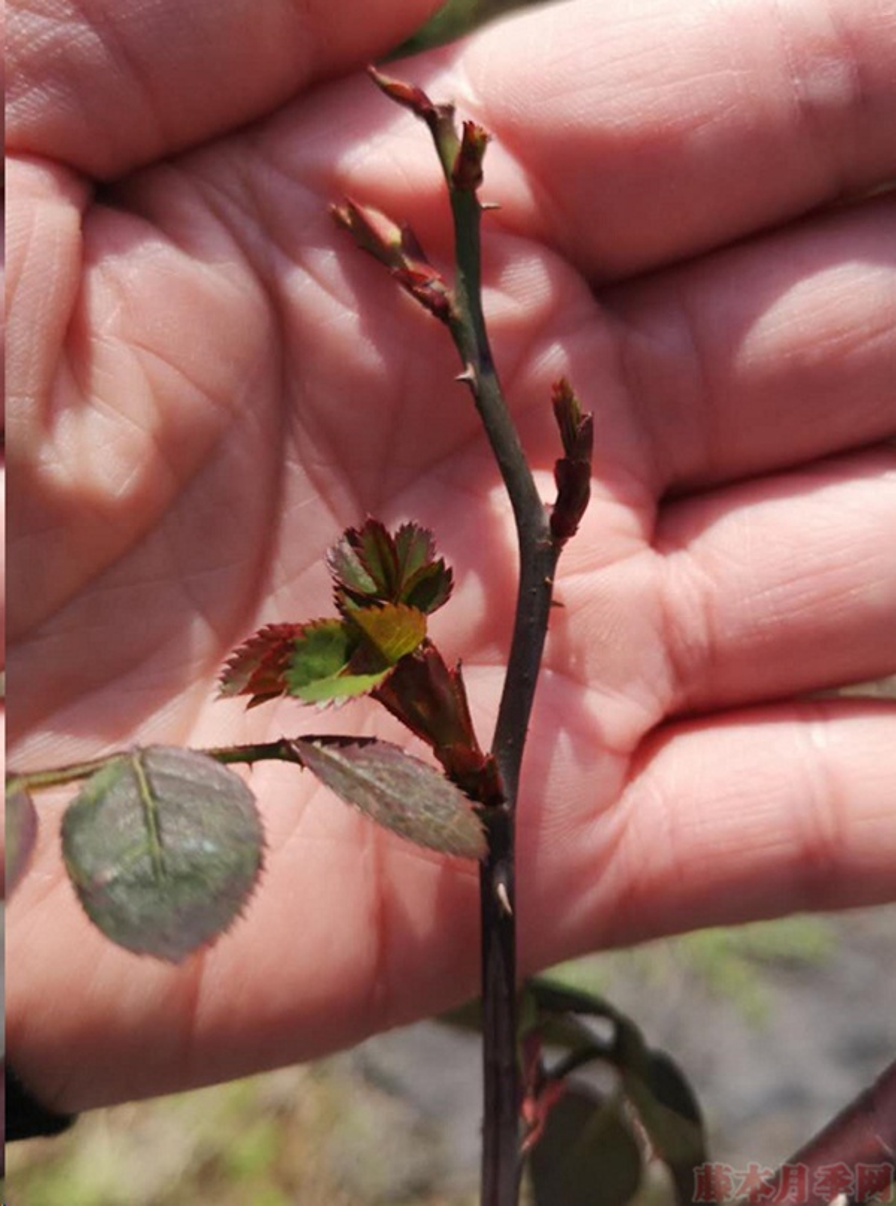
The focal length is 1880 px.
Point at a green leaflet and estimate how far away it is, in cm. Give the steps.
Location: (163, 849)
Edges: (163, 747), (163, 958)
Span in the image = 958 - 747 = 211 px
True span ≈ 1.8 cm
Depth = focal length * true span / span in the image = 1880 * 1.8 / 211 = 16.0 cm
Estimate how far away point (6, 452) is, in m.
0.21
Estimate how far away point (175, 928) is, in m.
0.16
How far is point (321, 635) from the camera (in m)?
0.19
